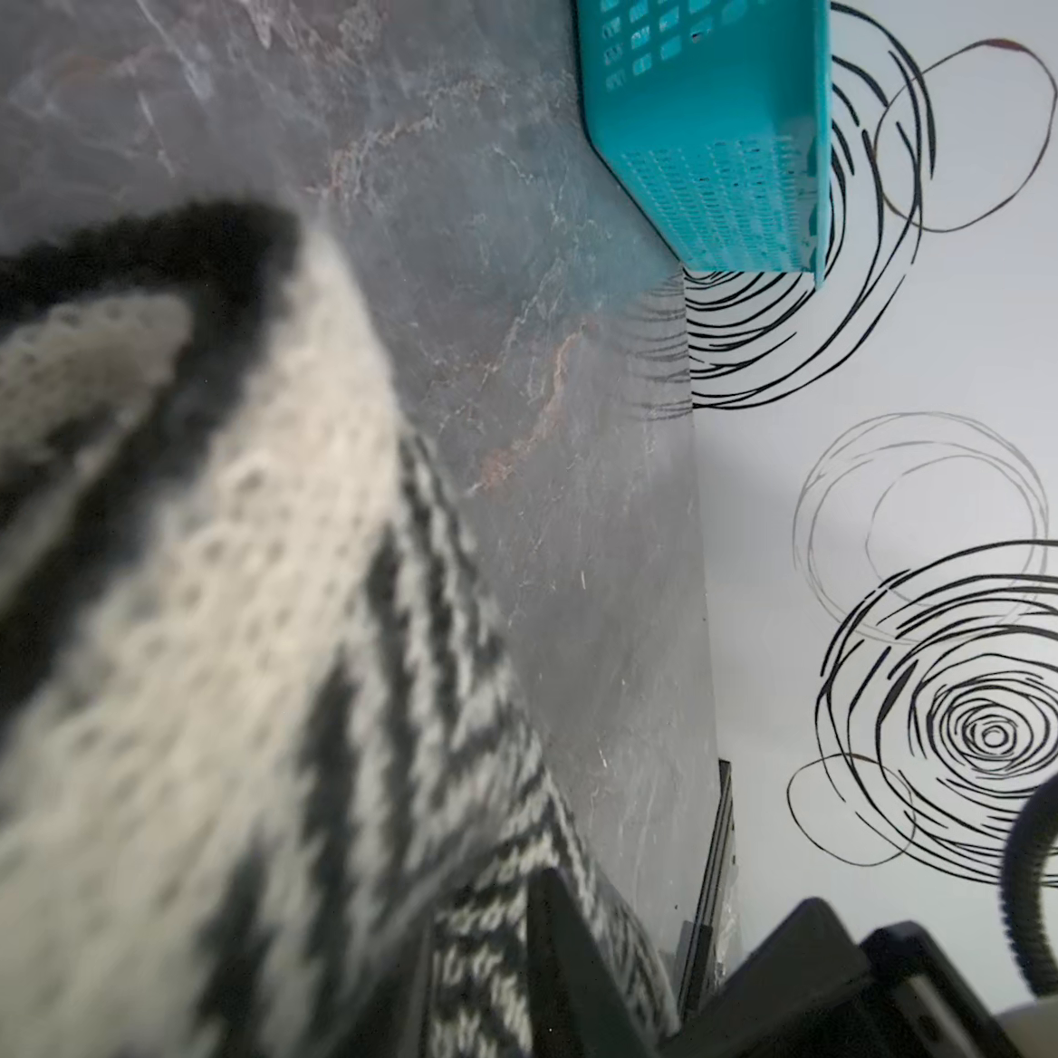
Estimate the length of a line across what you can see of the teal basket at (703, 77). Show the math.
Actual size ≈ 10.3 cm
Edges: (591, 142), (829, 142)
Size in the image = 829 - 591 = 238 px
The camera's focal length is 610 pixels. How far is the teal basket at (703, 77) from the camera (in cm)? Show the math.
Distance from the camera = focal length · actual size / size in the image = 610 · 10.3 / 238 = 26.4 cm
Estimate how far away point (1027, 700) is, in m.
0.535
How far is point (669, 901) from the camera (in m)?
0.400
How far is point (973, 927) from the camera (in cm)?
59.8
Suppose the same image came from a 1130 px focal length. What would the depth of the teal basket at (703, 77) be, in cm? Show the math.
Distance from the camera = focal length · actual size / size in the image = 1130 · 10.3 / 238 = 48.9 cm
